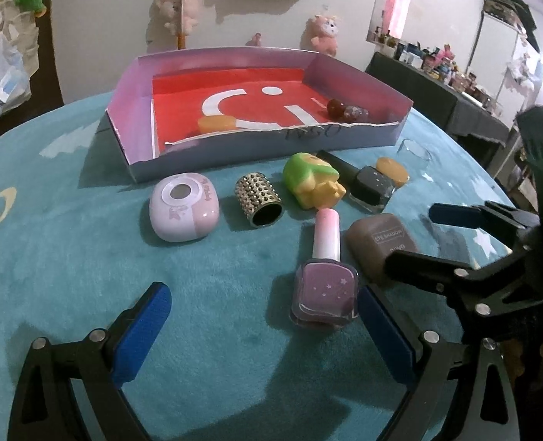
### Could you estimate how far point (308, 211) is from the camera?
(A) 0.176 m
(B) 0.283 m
A

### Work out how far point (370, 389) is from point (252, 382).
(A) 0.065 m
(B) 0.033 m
A

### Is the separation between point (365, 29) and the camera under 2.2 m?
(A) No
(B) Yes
B

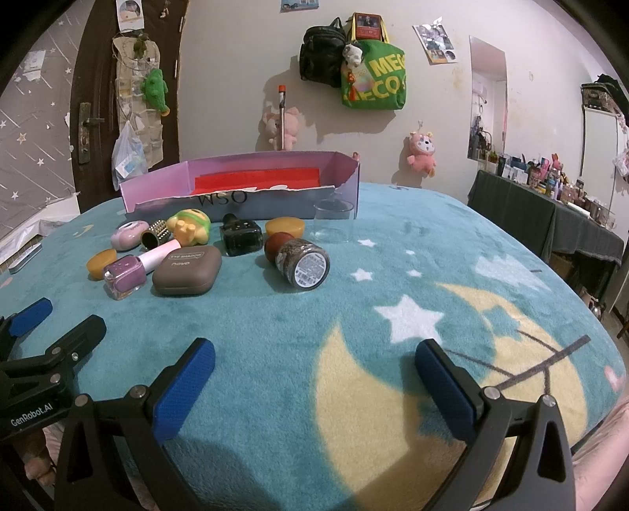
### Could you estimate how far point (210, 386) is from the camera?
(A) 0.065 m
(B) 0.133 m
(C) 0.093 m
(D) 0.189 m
C

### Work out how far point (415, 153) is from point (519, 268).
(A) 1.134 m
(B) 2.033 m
A

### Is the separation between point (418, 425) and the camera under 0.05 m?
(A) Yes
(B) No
B

